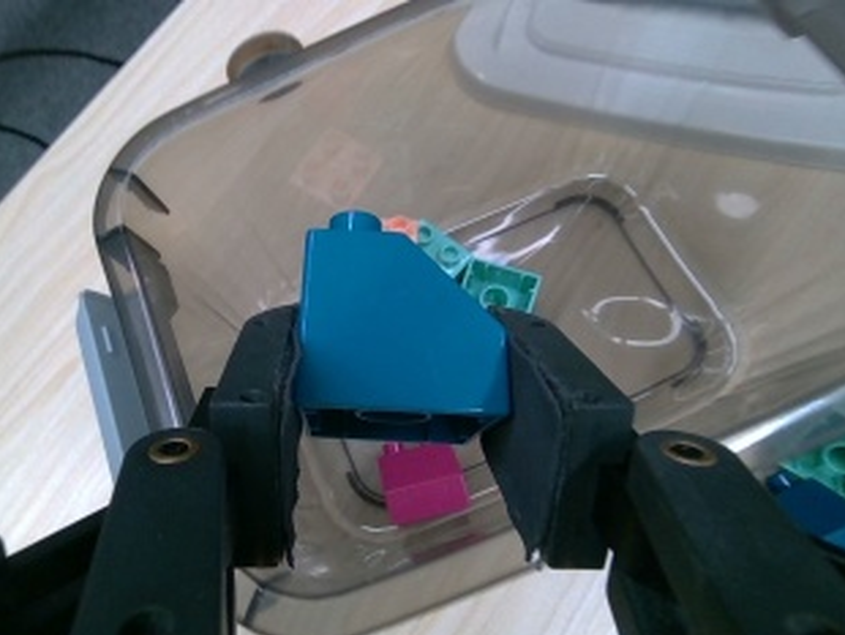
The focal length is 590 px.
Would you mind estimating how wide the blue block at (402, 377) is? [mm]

34 millimetres.

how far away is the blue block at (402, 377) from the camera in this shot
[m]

0.094 metres.

